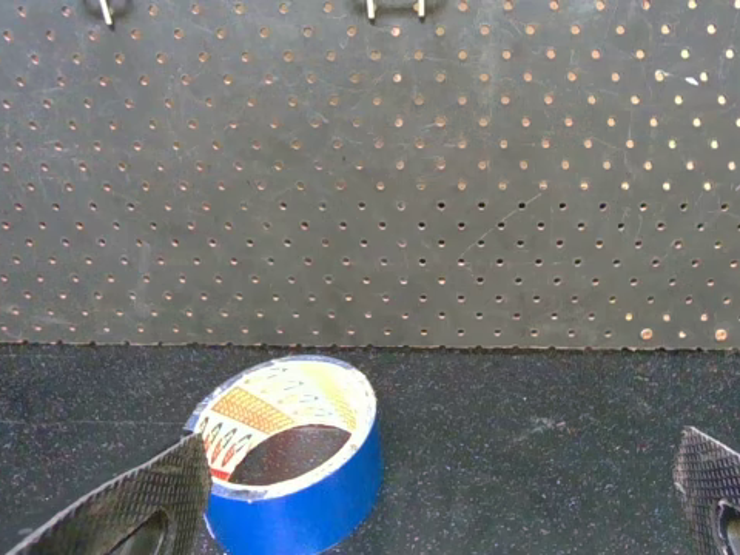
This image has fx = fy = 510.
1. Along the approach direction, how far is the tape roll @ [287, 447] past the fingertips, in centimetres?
Approximately 13.3 cm.
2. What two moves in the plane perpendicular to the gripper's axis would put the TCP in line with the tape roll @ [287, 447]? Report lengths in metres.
0.092 m left / 0.146 m down.
